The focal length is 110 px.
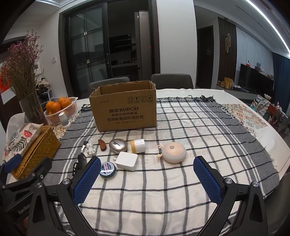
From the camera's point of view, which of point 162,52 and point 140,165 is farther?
point 162,52

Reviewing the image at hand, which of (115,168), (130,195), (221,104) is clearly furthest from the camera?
(221,104)

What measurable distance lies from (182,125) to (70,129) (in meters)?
0.51

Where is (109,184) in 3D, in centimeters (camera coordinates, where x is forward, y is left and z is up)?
(24.4, 9.5, -15.1)

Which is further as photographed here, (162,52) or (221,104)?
(162,52)

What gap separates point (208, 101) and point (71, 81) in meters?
2.00

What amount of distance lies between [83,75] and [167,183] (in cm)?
192.2

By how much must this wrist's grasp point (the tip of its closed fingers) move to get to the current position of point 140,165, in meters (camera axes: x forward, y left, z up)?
(0.166, 0.018, -0.073)

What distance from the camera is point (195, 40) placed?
1.21m

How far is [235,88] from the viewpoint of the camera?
6.850 feet

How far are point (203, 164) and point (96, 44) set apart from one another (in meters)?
1.88

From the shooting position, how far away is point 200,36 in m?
2.49

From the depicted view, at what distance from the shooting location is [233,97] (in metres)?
0.71

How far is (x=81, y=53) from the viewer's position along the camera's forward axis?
127.8cm

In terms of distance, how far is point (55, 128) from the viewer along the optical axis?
0.47 meters

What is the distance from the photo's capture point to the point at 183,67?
57.65 inches

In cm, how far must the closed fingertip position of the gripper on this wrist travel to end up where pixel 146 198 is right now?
15.4

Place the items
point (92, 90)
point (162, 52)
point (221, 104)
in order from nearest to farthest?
point (221, 104)
point (92, 90)
point (162, 52)

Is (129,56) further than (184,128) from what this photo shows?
Yes

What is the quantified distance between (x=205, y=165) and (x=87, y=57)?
1924mm

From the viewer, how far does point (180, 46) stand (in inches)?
50.14

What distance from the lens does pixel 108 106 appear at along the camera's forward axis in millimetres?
360

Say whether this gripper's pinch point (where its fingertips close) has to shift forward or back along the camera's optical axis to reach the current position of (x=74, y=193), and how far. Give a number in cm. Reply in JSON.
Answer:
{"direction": "back", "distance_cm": 7.3}

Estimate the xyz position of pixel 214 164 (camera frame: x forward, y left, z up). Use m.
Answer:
(0.269, -0.199, -0.114)

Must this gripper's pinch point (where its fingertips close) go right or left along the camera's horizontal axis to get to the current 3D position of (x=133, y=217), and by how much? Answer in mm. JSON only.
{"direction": "left", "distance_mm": 30}

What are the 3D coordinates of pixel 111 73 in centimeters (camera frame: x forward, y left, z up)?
(153.1, 55.1, 79.2)

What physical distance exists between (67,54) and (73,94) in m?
0.74
